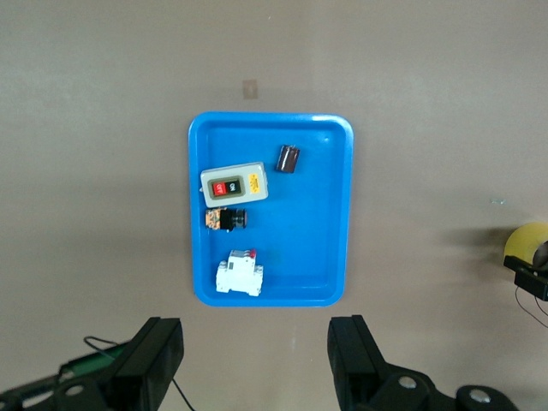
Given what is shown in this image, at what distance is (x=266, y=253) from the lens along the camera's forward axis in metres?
0.598

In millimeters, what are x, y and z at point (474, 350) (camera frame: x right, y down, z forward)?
(392, 280, 651)

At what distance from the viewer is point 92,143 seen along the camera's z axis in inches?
21.63

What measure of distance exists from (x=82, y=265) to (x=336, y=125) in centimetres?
50.9

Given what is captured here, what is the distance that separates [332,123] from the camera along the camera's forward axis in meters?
0.531

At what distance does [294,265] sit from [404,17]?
447 millimetres

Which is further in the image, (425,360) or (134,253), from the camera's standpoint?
(425,360)

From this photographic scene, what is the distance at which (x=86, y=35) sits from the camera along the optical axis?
1.686 ft

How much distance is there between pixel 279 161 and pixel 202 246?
194 millimetres

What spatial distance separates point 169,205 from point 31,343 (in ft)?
1.272

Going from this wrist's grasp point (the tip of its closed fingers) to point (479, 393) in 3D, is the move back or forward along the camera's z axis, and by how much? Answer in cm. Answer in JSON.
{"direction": "back", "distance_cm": 7.1}

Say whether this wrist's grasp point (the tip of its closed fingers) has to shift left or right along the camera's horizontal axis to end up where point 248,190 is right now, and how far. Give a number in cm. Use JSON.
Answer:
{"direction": "left", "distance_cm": 3.3}

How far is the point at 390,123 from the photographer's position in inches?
21.80

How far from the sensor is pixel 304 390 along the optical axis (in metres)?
0.662

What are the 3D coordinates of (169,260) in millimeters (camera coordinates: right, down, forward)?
(-194, 93, 597)

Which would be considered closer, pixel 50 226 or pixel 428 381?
pixel 428 381

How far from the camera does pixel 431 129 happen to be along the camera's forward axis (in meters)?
0.557

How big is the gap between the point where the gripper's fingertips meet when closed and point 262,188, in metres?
0.367

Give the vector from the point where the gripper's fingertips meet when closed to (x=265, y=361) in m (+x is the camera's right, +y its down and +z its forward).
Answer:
(-0.013, 0.236, 0.481)

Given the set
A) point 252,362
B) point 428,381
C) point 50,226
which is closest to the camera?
point 428,381

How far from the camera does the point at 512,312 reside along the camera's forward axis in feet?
2.085

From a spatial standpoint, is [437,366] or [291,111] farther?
[437,366]

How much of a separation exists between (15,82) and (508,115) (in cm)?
80.9

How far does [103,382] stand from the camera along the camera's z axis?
4.50 inches

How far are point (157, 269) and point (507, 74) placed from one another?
0.683 metres

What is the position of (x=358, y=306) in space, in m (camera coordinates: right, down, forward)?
(0.154, 0.183, 0.625)

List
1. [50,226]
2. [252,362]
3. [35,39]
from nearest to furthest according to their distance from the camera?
1. [35,39]
2. [50,226]
3. [252,362]
